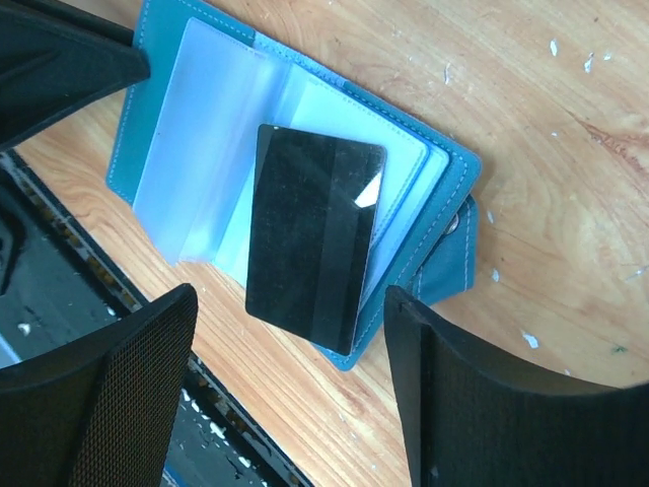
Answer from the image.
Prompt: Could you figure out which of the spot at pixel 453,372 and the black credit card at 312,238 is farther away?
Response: the black credit card at 312,238

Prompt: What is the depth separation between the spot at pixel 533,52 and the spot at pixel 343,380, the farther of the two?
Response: 0.064 m

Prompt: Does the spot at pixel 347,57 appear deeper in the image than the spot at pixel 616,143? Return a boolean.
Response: true

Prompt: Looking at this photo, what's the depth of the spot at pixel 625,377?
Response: 0.148 m

